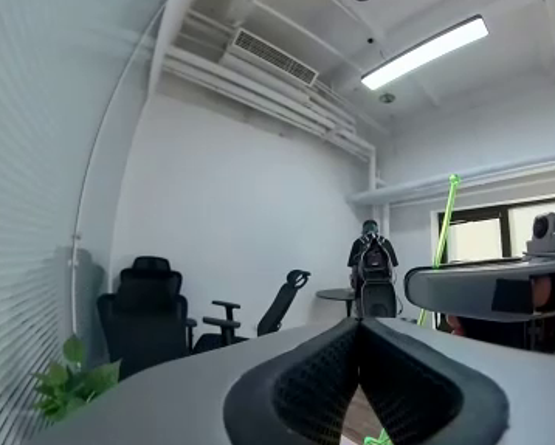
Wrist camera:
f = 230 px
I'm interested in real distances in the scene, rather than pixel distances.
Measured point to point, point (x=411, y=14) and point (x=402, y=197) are 2.2 meters apart.
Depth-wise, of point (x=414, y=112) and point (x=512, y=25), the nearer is point (x=512, y=25).
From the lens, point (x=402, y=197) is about 2.7 meters away.
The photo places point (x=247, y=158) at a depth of 2.6 meters.
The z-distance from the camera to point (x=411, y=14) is 1.5 meters.
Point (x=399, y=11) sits 1.5 meters from the camera.
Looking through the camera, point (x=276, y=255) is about 2.7 meters away.
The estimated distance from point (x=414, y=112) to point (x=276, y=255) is 2.8 meters.
